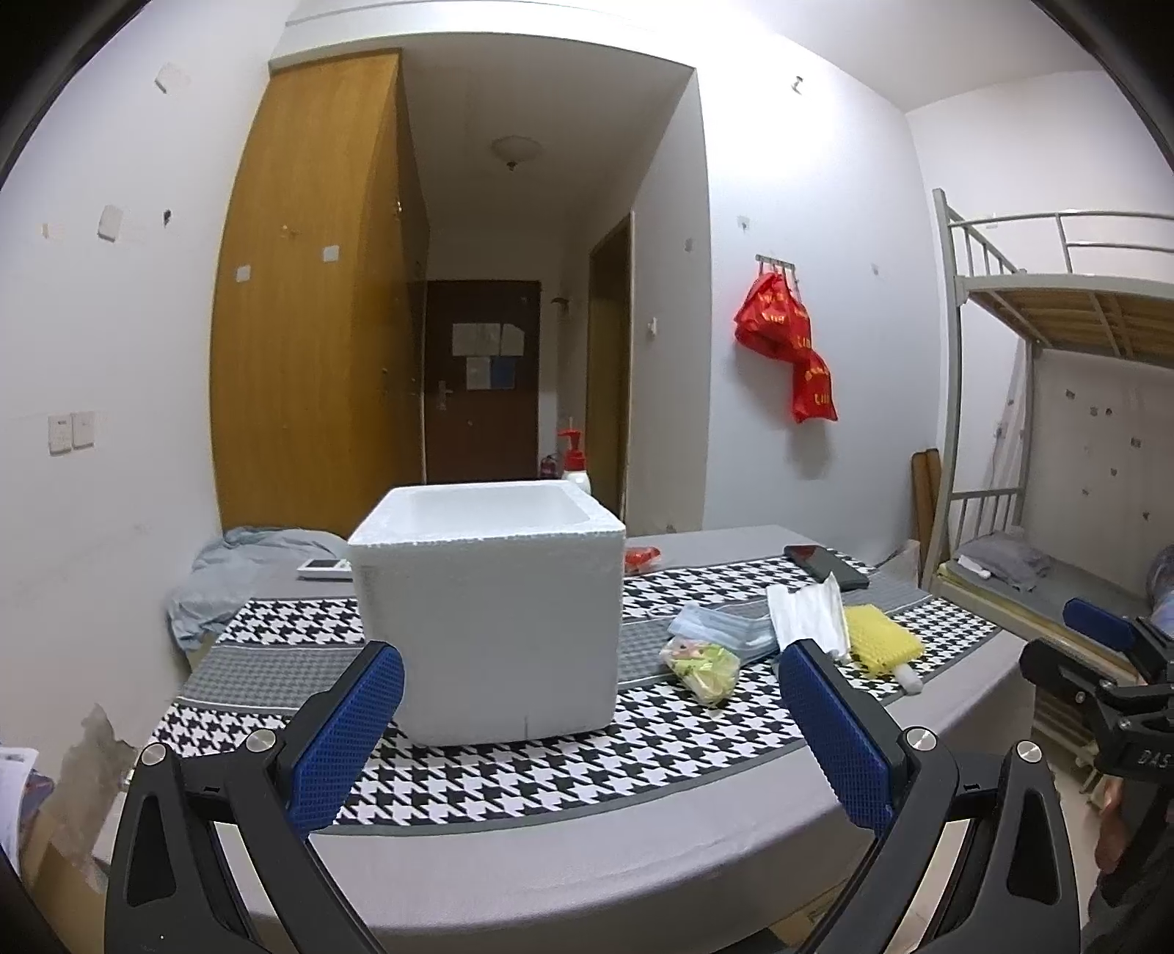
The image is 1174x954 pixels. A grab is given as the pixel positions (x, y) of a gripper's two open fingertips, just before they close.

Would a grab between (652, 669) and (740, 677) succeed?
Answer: Yes

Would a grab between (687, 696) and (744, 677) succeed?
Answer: Yes

